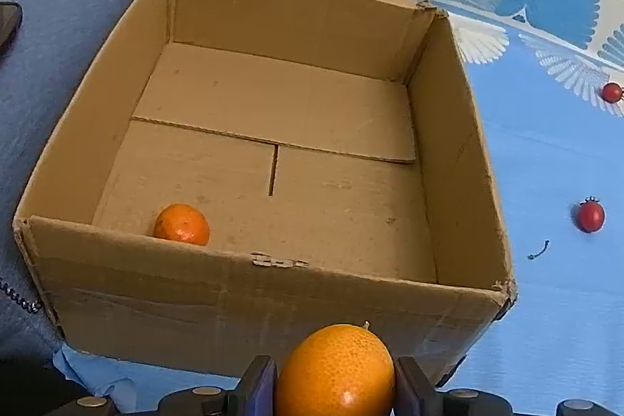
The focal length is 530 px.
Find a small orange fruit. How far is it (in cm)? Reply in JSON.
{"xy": [177, 223], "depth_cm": 34.6}
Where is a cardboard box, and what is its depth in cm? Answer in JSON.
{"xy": [307, 112], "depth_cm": 49.7}
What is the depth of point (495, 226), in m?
0.319
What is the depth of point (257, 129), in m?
0.470
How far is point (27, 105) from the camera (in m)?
0.292
